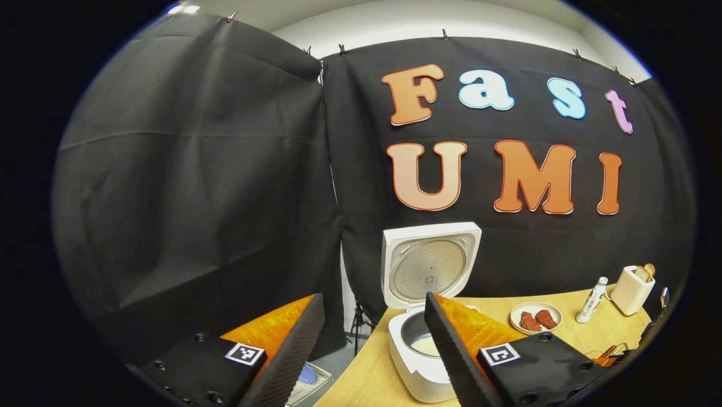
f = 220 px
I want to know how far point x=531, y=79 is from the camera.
roughly 56.2 centimeters

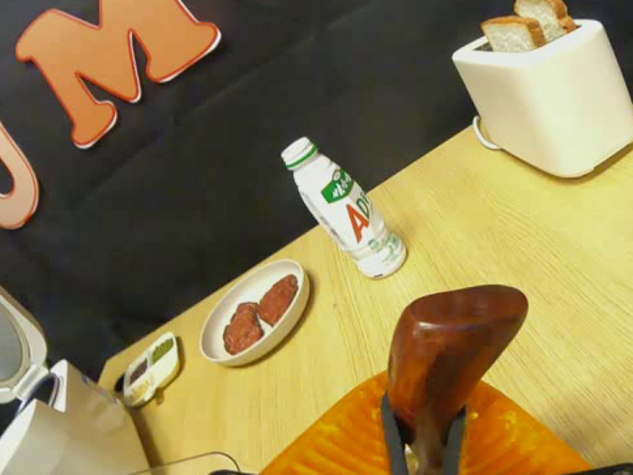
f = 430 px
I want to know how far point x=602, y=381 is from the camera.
roughly 21.3 centimeters

